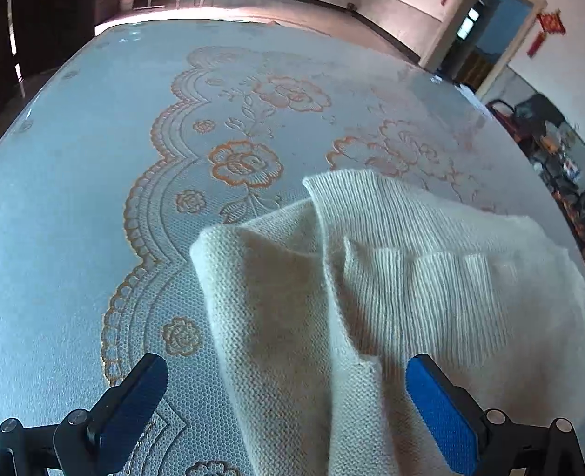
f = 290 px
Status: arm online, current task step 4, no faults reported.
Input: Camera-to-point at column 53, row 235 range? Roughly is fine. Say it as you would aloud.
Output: One hundred forty-eight millimetres
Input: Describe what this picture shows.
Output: A pale, rumpled piece of cloth lies on a bluish surface with a floral, lace-like pattern, with two dark gripper fingertips at the bottom.
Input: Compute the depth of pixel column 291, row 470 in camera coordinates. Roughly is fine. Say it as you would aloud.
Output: Ninety-seven millimetres
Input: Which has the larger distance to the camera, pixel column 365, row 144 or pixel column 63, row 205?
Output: Pixel column 365, row 144
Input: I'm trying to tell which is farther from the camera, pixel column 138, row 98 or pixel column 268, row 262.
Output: Pixel column 138, row 98
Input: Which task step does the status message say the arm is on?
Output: Step 4
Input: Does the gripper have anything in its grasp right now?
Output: No, its fingers look open, with part of the pale cloth lying between them but not clearly gripped.
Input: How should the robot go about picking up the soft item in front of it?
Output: Pinch a raised fold gently and lift slowly so the fabric doesn't snag or drag.
